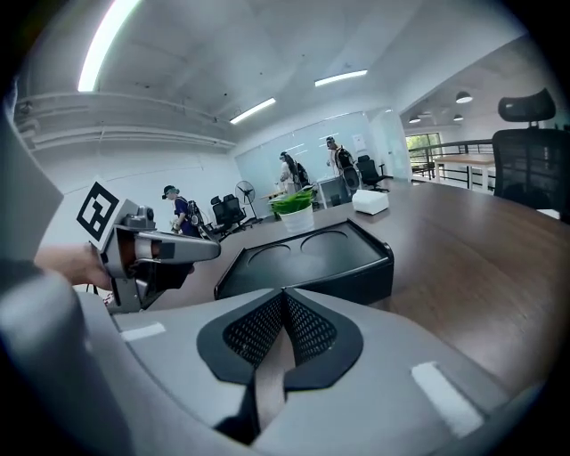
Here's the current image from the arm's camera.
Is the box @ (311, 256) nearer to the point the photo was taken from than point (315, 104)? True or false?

True

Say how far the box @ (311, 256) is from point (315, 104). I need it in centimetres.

447 cm

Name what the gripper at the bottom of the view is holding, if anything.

Nothing

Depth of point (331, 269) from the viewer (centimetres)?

16 cm

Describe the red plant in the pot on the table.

The plant on the table is green, not red.

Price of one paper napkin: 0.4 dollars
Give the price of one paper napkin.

0.4 dollars

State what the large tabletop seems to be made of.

Wood or wood laminate

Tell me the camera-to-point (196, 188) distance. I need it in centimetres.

300 cm

